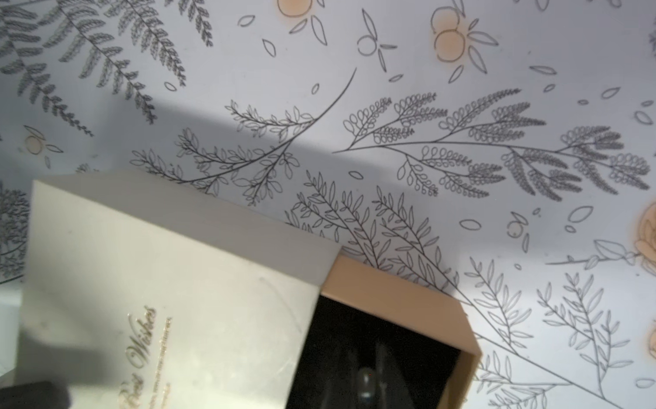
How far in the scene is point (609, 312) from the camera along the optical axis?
10.2 centimetres

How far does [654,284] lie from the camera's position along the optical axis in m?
0.097

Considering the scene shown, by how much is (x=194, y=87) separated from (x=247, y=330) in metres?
0.087

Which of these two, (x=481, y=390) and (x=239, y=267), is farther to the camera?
(x=481, y=390)

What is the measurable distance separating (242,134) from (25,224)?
0.111 metres

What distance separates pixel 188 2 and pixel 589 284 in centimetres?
18.1

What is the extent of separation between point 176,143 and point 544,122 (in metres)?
0.141

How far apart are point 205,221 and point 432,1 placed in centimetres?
10.4

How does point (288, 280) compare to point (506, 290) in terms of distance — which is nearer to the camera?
point (288, 280)

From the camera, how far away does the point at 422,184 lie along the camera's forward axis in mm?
108

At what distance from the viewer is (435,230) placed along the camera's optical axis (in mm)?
111

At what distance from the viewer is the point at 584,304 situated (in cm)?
10.3

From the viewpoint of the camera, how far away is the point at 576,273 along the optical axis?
0.102 m

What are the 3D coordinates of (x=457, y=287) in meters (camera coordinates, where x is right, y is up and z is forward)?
(0.052, -0.031, 0.113)

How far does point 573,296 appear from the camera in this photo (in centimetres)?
10.4

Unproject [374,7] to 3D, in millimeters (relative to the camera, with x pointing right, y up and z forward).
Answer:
(17, 65, 100)

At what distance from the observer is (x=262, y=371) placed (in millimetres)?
95

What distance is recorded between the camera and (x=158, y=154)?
0.130 m

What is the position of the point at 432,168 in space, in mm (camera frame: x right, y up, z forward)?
(40, 13, 107)

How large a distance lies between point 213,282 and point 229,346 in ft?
0.064

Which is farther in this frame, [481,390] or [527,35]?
[481,390]
